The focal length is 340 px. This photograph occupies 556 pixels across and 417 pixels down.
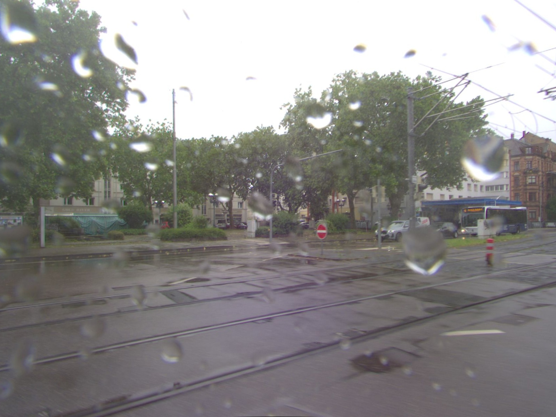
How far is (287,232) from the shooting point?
106ft

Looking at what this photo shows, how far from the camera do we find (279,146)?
6149cm

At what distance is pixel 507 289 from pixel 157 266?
10190mm

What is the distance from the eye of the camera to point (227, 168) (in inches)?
2568

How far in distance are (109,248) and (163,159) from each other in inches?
1305

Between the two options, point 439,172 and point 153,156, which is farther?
point 153,156

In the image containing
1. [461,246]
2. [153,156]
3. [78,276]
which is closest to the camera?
[78,276]

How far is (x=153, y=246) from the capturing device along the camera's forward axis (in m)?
21.8

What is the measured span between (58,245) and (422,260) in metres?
21.3

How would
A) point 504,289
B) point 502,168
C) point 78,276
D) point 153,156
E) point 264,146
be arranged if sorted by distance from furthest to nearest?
point 502,168 → point 264,146 → point 153,156 → point 78,276 → point 504,289

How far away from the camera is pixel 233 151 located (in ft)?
194

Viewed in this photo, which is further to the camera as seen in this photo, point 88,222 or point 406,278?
point 88,222

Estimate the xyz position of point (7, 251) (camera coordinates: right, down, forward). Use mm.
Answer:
(-14551, 2203, 18117)

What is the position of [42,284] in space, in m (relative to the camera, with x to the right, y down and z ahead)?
(-5.65, 1.75, 8.07)

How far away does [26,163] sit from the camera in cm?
3162

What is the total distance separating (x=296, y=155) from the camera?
5408cm

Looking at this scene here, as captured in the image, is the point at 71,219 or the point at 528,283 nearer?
the point at 528,283

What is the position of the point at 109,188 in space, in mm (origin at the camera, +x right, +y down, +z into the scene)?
(-35575, -4103, 71794)

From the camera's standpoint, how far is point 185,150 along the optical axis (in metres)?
51.6

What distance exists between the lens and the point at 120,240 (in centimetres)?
2612

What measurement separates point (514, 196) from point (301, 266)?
8587 centimetres

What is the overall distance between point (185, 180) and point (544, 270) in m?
50.7

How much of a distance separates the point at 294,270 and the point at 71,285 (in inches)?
232
